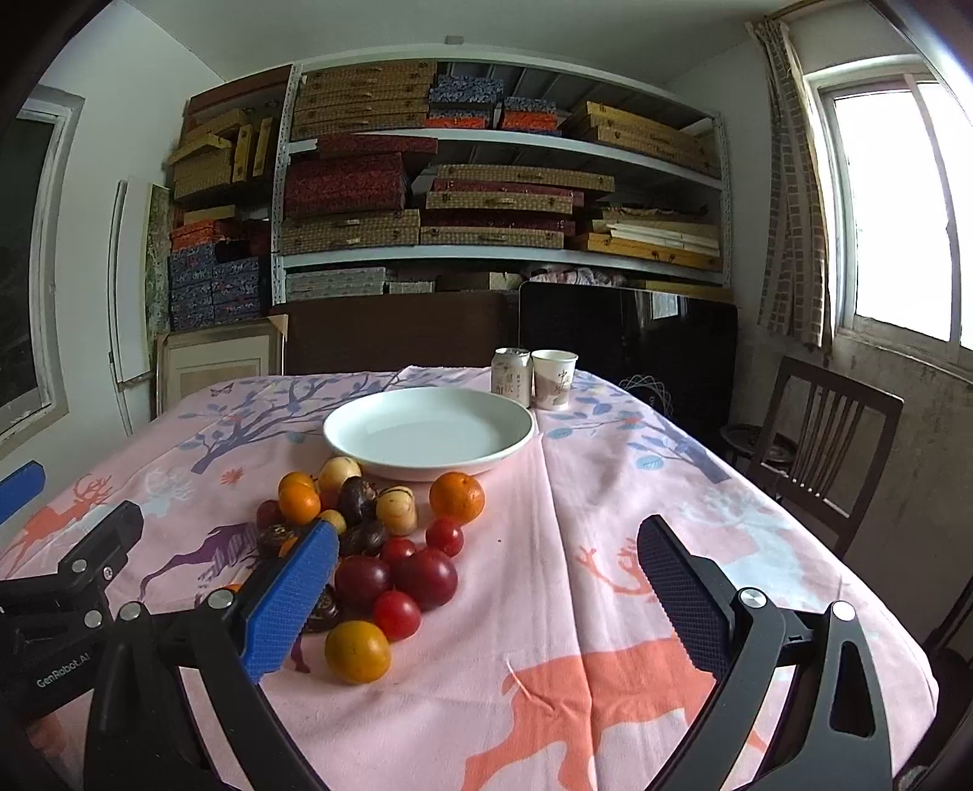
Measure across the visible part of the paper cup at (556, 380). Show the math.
Physical size ~ 5.8 cm
Opposite edges: (534, 380), (571, 380)
Apparent size = 571 - 534 = 37 px
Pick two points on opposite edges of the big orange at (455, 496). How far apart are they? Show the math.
Physical size ~ 4.6 cm
Opposite edges: (430, 488), (483, 505)
Apparent size = sqrt((483 - 430)**2 + (505 - 488)**2) = 56 px
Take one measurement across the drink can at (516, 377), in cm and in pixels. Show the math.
Physical size ~ 6.2 cm
Opposite edges: (491, 377), (532, 377)
Apparent size = 532 - 491 = 41 px
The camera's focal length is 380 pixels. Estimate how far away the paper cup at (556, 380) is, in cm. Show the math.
Depth = focal length * physical size / apparent size = 380 * 5.8 / 37 = 59.6 cm
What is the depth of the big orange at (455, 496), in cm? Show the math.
Depth = focal length * physical size / apparent size = 380 * 4.6 / 56 = 31.2 cm
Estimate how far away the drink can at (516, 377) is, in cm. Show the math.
Depth = focal length * physical size / apparent size = 380 * 6.2 / 41 = 57.5 cm
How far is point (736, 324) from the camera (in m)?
1.305
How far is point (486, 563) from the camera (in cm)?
26.9
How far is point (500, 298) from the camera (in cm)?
130.0
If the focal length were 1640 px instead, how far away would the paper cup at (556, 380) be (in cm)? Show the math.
Depth = focal length * physical size / apparent size = 1640 * 5.8 / 37 = 257.1 cm
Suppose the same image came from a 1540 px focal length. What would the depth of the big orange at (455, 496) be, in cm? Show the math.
Depth = focal length * physical size / apparent size = 1540 * 4.6 / 56 = 126.5 cm
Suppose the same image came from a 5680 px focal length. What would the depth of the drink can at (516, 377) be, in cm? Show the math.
Depth = focal length * physical size / apparent size = 5680 * 6.2 / 41 = 858.9 cm
